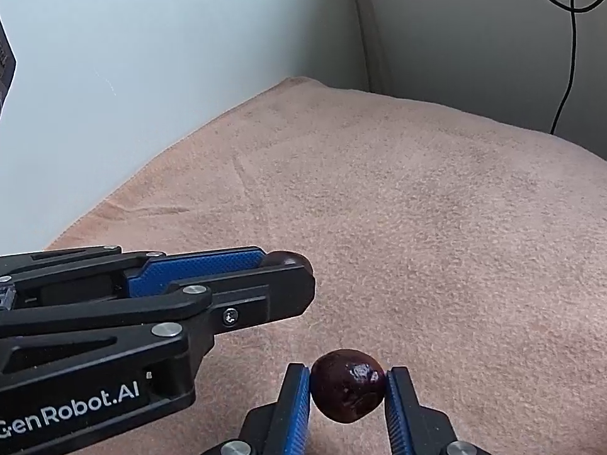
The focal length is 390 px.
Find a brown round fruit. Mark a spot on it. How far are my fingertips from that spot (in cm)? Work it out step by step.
Where the fingertips would meet: pixel (345, 386), depth ≈ 12.9 cm
Brown round fruit: pixel (348, 380), depth ≈ 11.2 cm
Forward = object depth − fingertip depth = 11.2 − 12.9 = -1.7 cm
Right of the fingertips ≈ 0.1 cm
Down from the fingertips ≈ -0.7 cm
Total distance = √(forward² + right² + down²) = √((-1.7)² + 0.1² + (-0.7)²) = 1.8 cm
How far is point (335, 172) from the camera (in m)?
0.254
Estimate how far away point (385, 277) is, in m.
0.191
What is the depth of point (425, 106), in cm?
29.7
